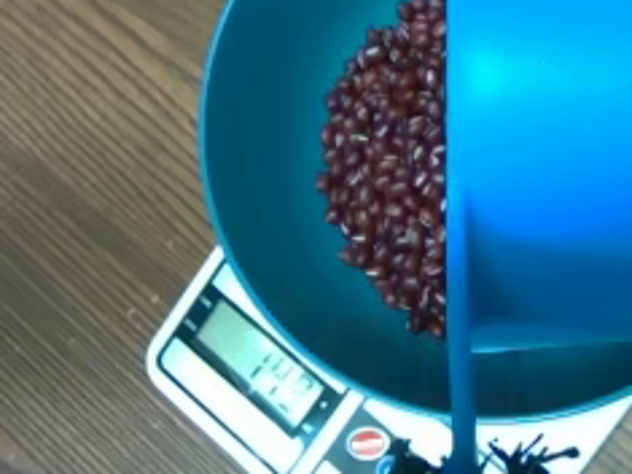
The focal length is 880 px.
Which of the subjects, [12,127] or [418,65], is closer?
[418,65]

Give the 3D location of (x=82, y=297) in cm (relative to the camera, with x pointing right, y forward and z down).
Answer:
(-9.2, 38.1, 2.4)

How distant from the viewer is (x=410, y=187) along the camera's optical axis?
10.91 inches

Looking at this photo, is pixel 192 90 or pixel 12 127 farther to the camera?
pixel 12 127

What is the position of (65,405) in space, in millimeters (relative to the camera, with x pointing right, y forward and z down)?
(-96, 377, 66)

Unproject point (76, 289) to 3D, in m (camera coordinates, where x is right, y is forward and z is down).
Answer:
(-0.094, 0.383, 0.020)

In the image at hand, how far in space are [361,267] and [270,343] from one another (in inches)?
2.36

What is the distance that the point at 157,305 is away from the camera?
369 millimetres

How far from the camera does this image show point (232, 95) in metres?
0.264

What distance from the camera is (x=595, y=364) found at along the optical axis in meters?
0.232

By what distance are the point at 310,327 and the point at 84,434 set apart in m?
0.160

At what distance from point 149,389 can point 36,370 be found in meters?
0.051

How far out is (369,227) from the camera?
11.19 inches

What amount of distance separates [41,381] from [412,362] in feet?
0.616

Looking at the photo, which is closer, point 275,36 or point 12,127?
point 275,36

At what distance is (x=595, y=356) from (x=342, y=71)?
0.130m

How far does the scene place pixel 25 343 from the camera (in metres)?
0.388

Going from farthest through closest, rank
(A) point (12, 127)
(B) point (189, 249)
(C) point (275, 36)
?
(A) point (12, 127), (B) point (189, 249), (C) point (275, 36)

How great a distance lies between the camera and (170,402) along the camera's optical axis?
36.2cm

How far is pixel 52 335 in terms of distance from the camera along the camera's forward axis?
0.384m

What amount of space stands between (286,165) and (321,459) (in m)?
0.108

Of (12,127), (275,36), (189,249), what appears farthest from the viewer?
(12,127)

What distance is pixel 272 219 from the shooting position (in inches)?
10.74
